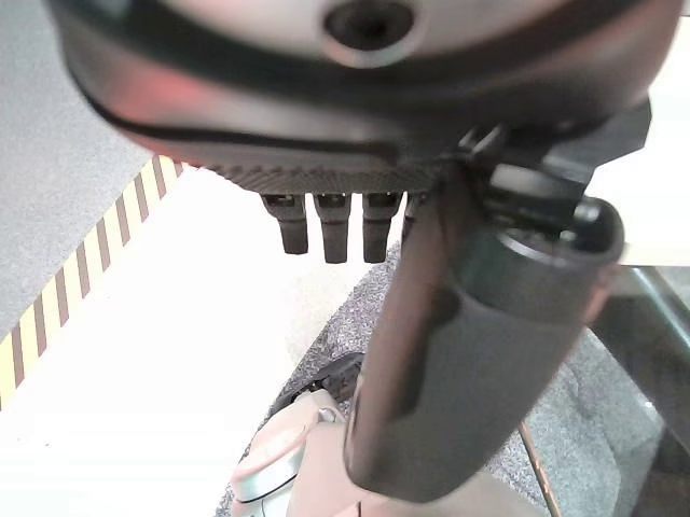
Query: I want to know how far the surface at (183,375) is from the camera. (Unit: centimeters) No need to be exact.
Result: 60 centimeters.
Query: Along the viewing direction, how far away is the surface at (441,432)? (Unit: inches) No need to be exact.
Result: 3 inches.
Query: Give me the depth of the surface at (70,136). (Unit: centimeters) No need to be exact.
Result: 71 centimeters.
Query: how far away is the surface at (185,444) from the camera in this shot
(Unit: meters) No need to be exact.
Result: 0.57 meters.
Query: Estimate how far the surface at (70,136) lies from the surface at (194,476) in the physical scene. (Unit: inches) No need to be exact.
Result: 30 inches.
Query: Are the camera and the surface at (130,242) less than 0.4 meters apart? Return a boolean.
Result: False
